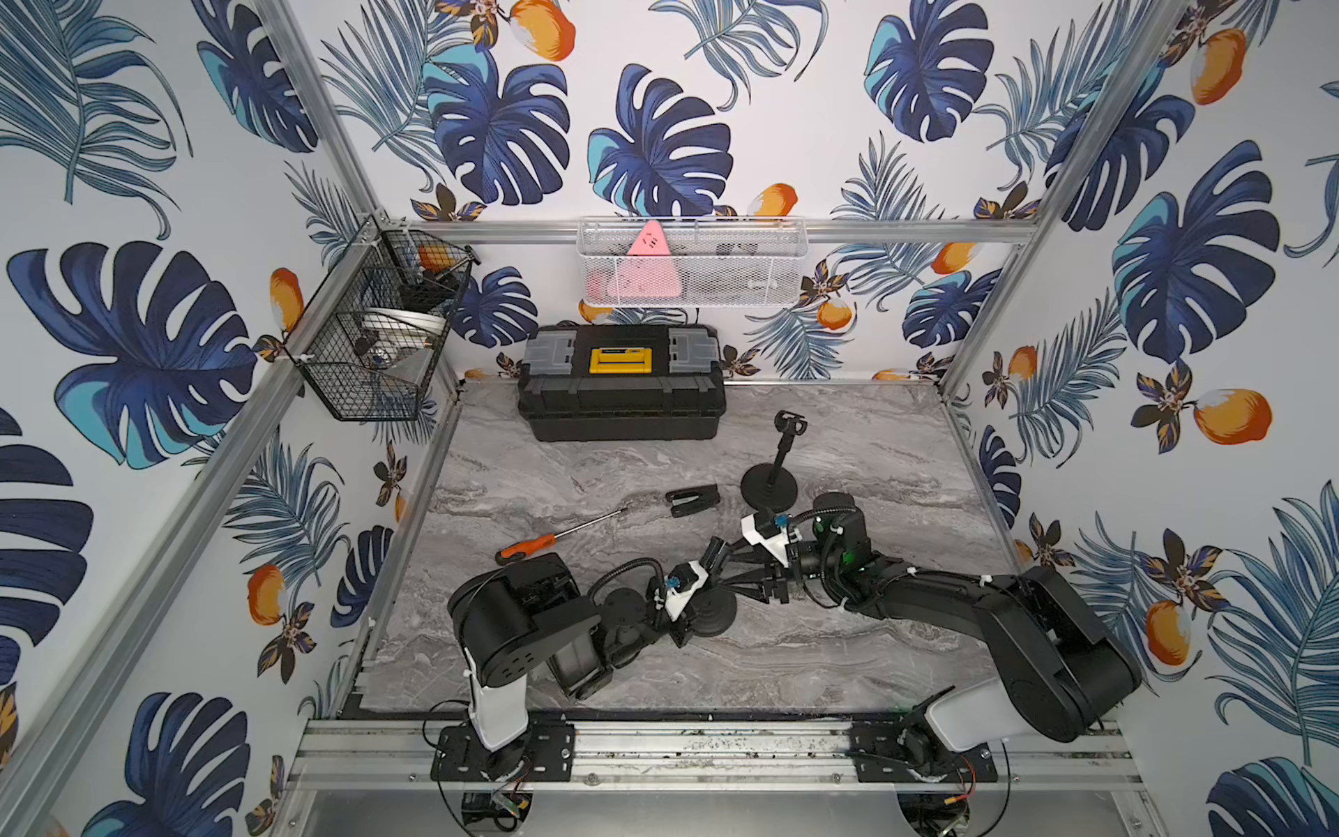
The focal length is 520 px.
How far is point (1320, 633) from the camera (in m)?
0.53
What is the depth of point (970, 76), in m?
0.77
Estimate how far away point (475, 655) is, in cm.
48.4
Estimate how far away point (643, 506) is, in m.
1.02
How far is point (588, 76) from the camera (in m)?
0.77
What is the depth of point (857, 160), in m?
0.87
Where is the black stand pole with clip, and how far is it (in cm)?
(791, 425), 89.1 cm
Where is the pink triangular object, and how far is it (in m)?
(648, 269), 0.914 m
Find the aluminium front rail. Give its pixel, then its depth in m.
(344, 759), 0.772 m
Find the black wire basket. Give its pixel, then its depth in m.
(367, 349), 0.848 m
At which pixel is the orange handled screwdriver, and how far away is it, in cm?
(515, 549), 93.9 cm
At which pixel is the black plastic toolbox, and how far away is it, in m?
(578, 381), 0.999 m
